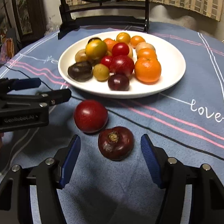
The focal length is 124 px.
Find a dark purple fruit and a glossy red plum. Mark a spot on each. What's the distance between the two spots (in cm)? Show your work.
Dark purple fruit: pixel (116, 143), depth ≈ 12.8 cm
Glossy red plum: pixel (91, 116), depth ≈ 13.8 cm
Gap in the image plane ≈ 4.0 cm
Depth gap = 13.8 - 12.8 = 1.0 cm
Total distance = √(gap in the image plane² + depth gap²) = √(4.0² + 1.0²) = 4.1 cm
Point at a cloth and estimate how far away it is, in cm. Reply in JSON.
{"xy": [183, 135], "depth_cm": 14.1}
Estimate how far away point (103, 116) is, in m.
0.143
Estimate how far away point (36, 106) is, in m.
0.091
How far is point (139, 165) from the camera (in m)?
0.127
